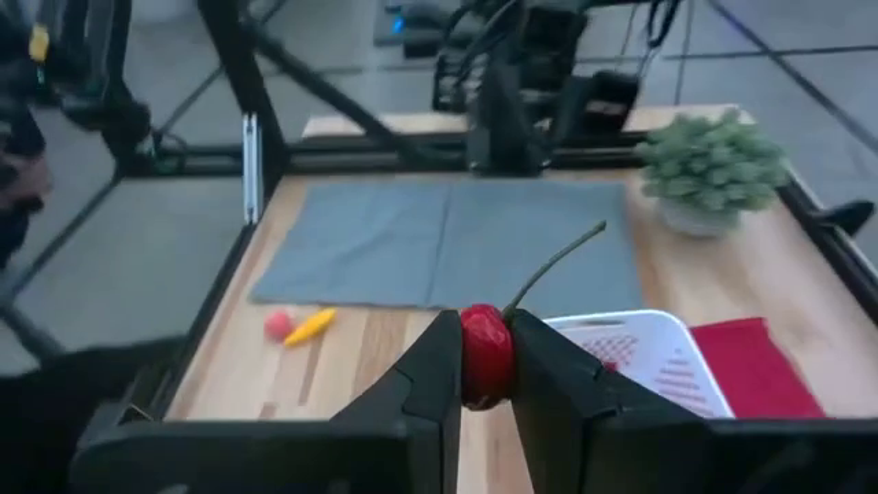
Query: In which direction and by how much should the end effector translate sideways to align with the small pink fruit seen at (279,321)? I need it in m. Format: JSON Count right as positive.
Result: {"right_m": -0.187}
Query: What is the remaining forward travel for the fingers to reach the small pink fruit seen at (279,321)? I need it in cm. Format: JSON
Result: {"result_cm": 33.3}
